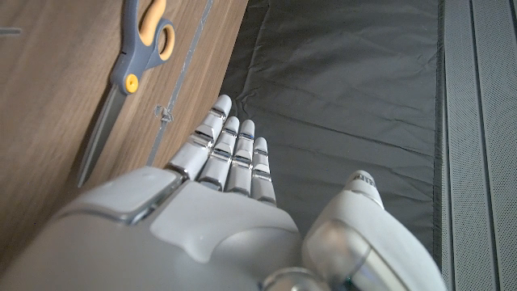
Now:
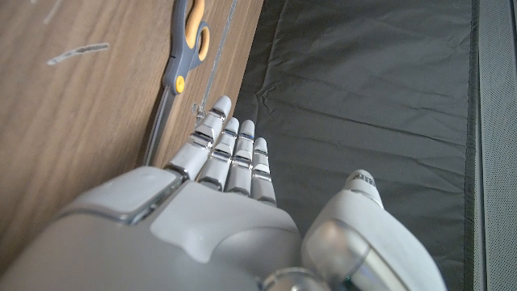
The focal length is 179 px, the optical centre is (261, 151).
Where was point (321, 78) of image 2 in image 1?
[300, 87]
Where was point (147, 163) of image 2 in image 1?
[85, 169]
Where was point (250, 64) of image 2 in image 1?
[230, 69]
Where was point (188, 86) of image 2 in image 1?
[148, 87]
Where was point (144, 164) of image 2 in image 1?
[81, 170]
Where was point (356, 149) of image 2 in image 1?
[334, 158]
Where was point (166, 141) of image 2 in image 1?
[118, 145]
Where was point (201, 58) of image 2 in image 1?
[163, 58]
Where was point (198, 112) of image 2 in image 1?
[163, 115]
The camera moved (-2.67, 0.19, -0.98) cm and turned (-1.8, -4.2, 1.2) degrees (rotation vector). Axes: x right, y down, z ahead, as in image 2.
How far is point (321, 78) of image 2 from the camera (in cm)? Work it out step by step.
Match in image 1: (300, 87)
Lens distortion: small, but non-square pixels can throw off triangulation
Depth by eye ≈ 62.5 cm
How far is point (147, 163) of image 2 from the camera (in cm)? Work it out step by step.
Match in image 1: (85, 169)
Lens distortion: small
With the camera's turn undone = (85, 169) rotated by (1.8, 4.2, -1.2) degrees = (110, 166)
Disparity in x = 110 - 147 = -37 px
Pixels from centre = 110 - 261 = -151 px
Depth = (focal length × move right - pixels from centre × move ahead) / disparity = (179 × (-2.67) - (-151) × (-0.98)) / (-37) = (-477.93 - 147.98) / (-37) = -625.91 / (-37) = 16.9 cm
